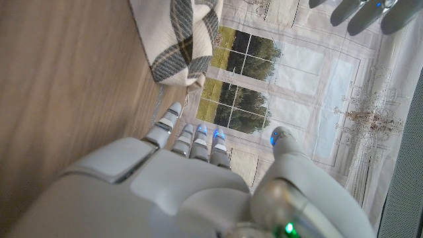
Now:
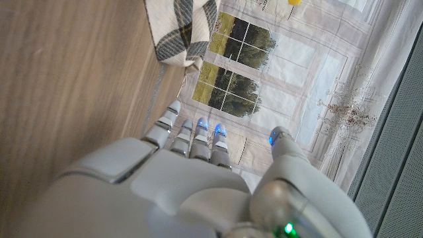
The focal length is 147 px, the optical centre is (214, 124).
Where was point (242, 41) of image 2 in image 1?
[245, 54]
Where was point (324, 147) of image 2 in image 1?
[347, 159]
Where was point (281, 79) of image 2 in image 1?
[291, 88]
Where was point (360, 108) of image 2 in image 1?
[382, 113]
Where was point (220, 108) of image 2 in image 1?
[227, 126]
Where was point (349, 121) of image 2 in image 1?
[371, 128]
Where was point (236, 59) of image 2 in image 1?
[240, 73]
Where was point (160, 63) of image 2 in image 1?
[158, 84]
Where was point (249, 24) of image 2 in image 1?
[251, 35]
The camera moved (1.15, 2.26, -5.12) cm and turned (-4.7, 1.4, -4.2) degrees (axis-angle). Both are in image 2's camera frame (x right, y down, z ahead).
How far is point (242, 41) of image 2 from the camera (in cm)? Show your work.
In image 1: (245, 54)
Lens distortion: small, but non-square pixels can throw off triangulation
Depth by eye: about 59.3 cm
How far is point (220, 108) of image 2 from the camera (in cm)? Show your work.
In image 1: (227, 126)
Lens distortion: small
With the camera's turn undone = (227, 126) rotated by (4.7, -1.4, 4.2) degrees = (224, 115)
Disparity in y = 115 - 108 = 7 px, too small to triangulate
Depth by eye: about 60.9 cm
